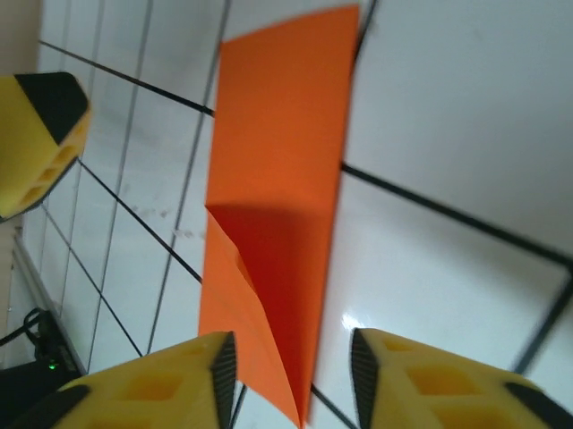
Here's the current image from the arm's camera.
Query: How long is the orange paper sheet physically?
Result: Maybe 192 mm.
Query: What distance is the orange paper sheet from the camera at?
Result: Its depth is about 174 mm.
